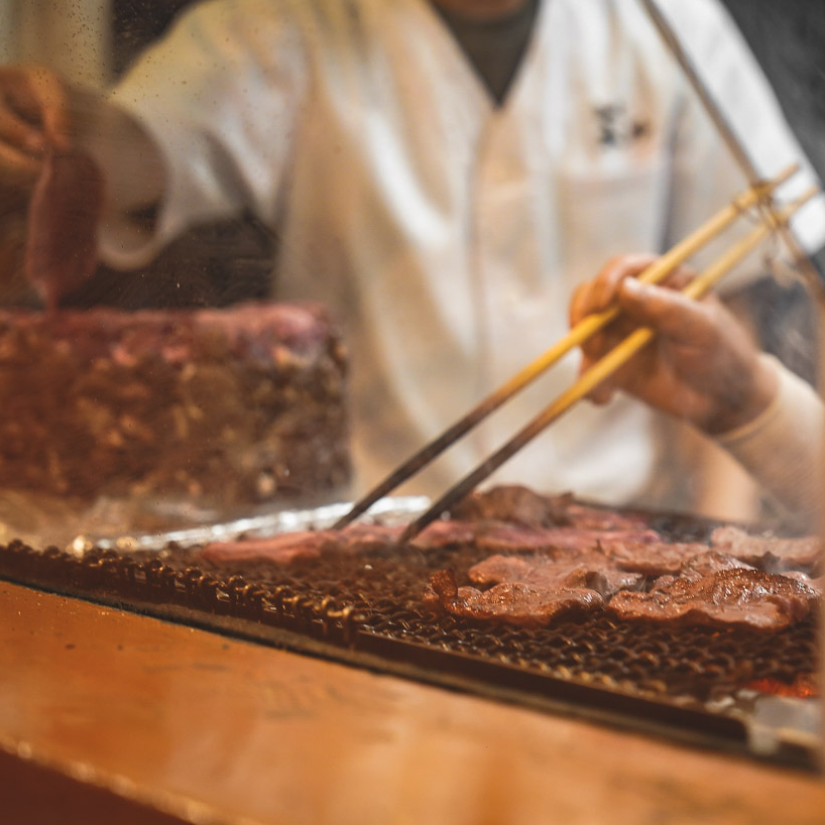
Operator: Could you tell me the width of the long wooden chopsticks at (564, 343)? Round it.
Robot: 1 centimeter
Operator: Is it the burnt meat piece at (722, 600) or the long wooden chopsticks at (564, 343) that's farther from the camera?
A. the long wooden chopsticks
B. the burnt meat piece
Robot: A
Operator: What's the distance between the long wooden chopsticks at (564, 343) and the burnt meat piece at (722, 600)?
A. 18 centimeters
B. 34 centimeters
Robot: B
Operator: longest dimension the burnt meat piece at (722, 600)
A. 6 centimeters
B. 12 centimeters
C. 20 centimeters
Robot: B
